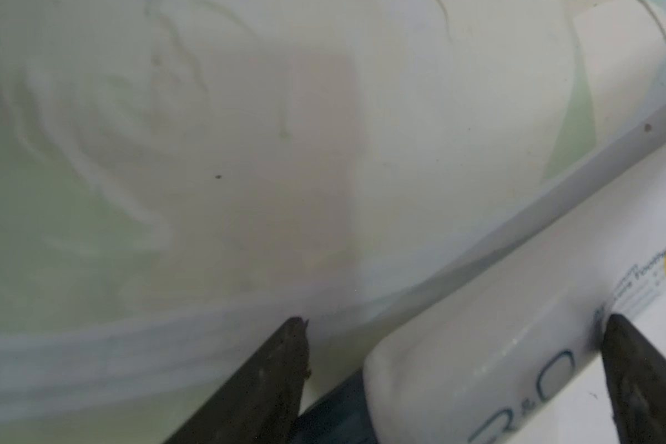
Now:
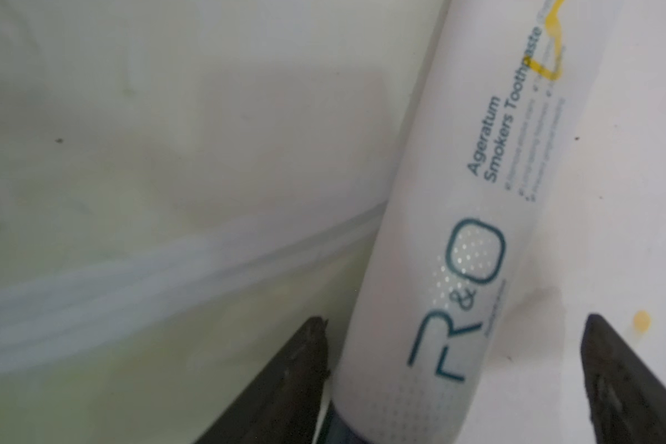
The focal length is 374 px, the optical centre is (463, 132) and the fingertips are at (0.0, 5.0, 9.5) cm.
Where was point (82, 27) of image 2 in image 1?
[248, 71]
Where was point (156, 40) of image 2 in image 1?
[313, 88]
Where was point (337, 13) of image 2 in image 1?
[473, 74]
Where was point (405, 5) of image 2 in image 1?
[532, 70]
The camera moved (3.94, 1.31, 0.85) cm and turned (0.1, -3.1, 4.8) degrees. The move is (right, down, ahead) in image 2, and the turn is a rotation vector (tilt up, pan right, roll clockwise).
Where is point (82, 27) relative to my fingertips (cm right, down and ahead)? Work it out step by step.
Match in image 1: (248, 71)
Lens distortion: small
With the camera's turn undone = (248, 71) rotated by (-0.1, 3.1, -4.8) degrees = (270, 90)
Parallax in x = 270 - 82 = 188 px
Pixels from centre = 270 - 463 = -193 px
Depth = (focal length * move right - pixels from centre * move ahead) / parallax = (374 * 3.94 - (-193) * 0.85) / 188 = (1473.56 - (-164.05)) / 188 = 1637.61 / 188 = 8.7 cm
Right of the camera ~ -8.9 cm
Down from the camera ~ -2.3 cm
Offset = (right, down, depth) - fingertips = (-8.9, -2.3, 8.7) - (0.0, 5.0, 9.5) = (-8.9, -7.3, -0.8) cm
If I closed now, would that point be between the fingertips? no
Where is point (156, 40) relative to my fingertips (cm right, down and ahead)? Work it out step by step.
Match in image 1: (313, 88)
Lens distortion: small
With the camera's turn undone = (313, 88) rotated by (-0.1, 3.1, -4.8) degrees = (333, 101)
Parallax in x = 333 - 156 = 177 px
Pixels from centre = 333 - 463 = -130 px
Depth = (focal length * move right - pixels from centre * move ahead) / parallax = (374 * 3.94 - (-130) * 0.85) / 177 = (1473.56 - (-110.5)) / 177 = 1584.06 / 177 = 8.9 cm
Right of the camera = (x - centre x) * depth / focal length = (156 - 463) * 8.9 / 374 = -7.3 cm
Down from the camera = (y - centre y) * depth / focal length = (40 - 132) * 8.9 / 374 = -2.2 cm
Offset = (right, down, depth) - fingertips = (-7.3, -2.2, 8.9) - (0.0, 5.0, 9.5) = (-7.3, -7.2, -0.6) cm
If I closed now, would that point be between the fingertips? no
